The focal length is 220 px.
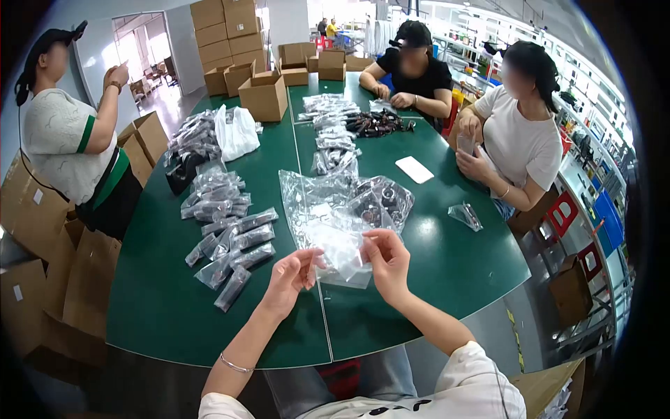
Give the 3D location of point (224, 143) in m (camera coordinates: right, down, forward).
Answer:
(-0.297, -0.236, 0.639)

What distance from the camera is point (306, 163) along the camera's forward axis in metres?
0.63

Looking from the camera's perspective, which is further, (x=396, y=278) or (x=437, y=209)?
(x=437, y=209)

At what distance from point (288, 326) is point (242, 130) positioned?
23.94 inches

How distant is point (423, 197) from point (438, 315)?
1.123 ft

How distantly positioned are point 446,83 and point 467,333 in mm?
1129

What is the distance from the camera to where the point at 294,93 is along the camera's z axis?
1029mm

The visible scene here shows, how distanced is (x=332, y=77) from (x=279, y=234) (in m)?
1.12

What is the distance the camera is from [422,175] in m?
0.58

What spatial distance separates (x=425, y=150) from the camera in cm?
66.7

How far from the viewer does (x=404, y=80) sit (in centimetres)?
96.5

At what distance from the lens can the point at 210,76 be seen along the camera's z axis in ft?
3.30

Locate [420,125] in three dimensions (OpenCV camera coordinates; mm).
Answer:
(437, -367, 755)

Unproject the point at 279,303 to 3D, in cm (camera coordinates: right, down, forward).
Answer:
(-5.6, 14.0, 31.5)

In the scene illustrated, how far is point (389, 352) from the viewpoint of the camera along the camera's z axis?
0.42 m

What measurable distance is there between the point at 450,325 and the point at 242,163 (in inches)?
28.45

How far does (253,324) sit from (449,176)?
2.214ft

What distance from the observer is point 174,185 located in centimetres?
55.1

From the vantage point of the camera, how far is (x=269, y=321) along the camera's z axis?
30.8 cm
